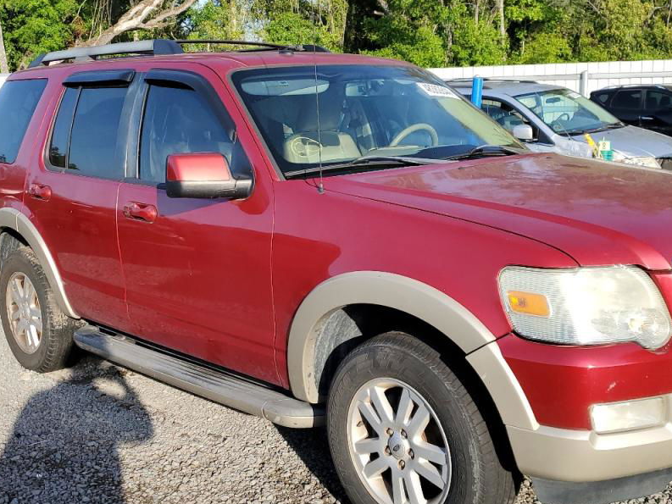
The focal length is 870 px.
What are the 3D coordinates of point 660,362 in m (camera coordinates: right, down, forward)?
(1.05, 0.36, 2.74)

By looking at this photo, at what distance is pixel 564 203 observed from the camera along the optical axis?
3172 mm

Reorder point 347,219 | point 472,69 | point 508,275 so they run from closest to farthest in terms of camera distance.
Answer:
point 508,275 < point 347,219 < point 472,69

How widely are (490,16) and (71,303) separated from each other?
100 ft

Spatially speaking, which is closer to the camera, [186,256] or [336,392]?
[336,392]

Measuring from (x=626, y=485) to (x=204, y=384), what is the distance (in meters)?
1.94

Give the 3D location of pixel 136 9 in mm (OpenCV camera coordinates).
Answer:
(-8382, -10175, 37467)

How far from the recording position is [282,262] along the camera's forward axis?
3.57 meters

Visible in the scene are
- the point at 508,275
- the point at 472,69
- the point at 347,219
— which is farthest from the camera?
the point at 472,69

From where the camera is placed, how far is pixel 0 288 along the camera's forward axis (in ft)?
19.3

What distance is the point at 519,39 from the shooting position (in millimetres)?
34320

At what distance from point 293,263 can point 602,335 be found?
131cm

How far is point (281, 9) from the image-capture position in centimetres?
3560

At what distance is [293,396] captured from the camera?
12.4ft

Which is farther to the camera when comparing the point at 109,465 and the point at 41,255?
the point at 41,255

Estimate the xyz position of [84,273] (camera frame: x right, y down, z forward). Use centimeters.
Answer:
(-140, 12, 491)

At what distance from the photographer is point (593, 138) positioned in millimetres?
10633

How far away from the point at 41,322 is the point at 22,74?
172cm

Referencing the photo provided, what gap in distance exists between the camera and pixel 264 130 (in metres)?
3.87

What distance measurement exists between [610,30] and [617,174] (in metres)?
30.2

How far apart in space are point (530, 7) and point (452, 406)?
3228 centimetres

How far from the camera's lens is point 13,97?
5.88 m
